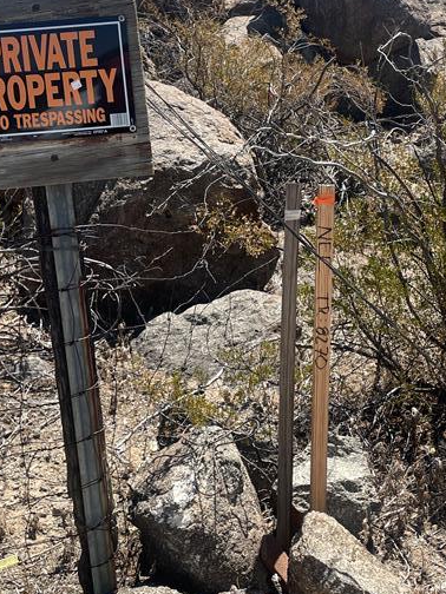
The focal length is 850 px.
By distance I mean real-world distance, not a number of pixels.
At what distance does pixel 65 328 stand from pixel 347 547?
4.11ft

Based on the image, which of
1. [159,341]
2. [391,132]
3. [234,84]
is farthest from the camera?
[234,84]

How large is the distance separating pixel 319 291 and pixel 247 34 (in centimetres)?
840

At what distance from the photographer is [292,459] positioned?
332 cm

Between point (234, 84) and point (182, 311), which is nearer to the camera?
point (182, 311)

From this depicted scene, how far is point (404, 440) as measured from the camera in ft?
13.4

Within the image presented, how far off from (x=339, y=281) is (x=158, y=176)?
1837mm

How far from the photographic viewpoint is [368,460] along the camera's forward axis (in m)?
3.69

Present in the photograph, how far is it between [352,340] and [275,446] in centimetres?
94

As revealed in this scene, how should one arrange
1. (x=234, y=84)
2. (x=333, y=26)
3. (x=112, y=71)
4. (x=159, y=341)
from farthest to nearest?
(x=333, y=26)
(x=234, y=84)
(x=159, y=341)
(x=112, y=71)

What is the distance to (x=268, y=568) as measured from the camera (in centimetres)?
337

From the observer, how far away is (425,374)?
4.17m

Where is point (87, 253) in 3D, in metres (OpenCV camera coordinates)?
(-0.87, -0.28, 5.47)

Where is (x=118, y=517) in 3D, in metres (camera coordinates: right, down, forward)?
(-0.44, 0.92, 3.66)

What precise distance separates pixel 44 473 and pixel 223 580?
49.9 inches

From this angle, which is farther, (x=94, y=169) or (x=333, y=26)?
(x=333, y=26)

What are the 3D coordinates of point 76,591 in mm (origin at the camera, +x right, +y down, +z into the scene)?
(-567, 1130, 3382)

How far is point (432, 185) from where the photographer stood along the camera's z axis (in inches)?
156

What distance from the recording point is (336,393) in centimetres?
437

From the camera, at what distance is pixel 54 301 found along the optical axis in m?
2.97

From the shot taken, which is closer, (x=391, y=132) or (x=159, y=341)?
(x=391, y=132)

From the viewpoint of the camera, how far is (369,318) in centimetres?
416

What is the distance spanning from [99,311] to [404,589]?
3.08m
